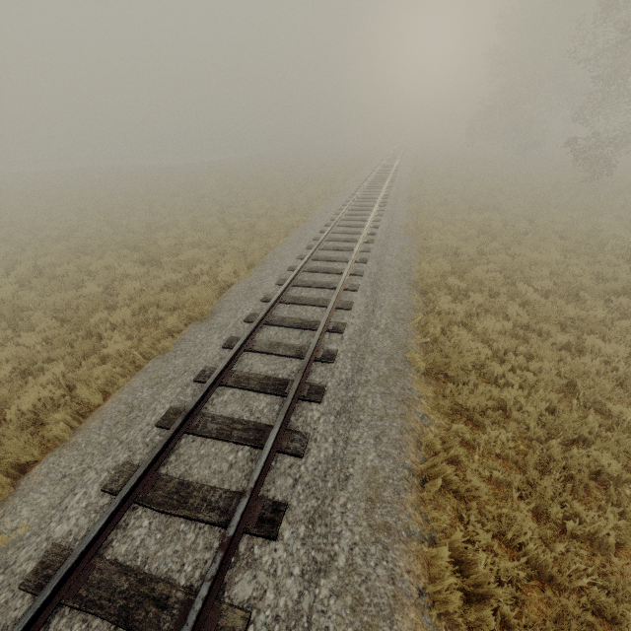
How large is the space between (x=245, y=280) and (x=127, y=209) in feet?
50.1

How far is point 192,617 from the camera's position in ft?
9.64

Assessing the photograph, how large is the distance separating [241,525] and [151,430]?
7.58 ft

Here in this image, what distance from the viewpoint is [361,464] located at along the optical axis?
15.1 ft

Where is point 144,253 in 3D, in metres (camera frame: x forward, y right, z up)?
(13.55, -7.34, 2.65)

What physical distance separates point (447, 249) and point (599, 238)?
645 centimetres

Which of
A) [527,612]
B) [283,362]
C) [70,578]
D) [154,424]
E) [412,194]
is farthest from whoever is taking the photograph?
[412,194]

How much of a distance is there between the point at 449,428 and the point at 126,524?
5.06m

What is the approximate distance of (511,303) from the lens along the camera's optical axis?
8992 mm

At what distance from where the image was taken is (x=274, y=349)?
6.73m

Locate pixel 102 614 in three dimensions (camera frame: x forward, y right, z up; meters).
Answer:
(3.12, -2.11, -2.96)

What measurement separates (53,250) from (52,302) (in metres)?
5.78

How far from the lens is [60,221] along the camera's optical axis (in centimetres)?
1955

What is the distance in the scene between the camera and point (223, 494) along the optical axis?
161 inches

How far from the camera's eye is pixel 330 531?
386cm

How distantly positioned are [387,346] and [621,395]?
4.31m

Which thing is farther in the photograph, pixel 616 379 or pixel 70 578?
pixel 616 379

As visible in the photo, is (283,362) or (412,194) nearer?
(283,362)

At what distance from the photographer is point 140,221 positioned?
18797 mm

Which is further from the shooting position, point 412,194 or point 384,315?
point 412,194

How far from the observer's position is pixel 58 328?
28.8 feet

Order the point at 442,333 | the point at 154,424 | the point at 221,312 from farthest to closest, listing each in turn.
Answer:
1. the point at 221,312
2. the point at 442,333
3. the point at 154,424
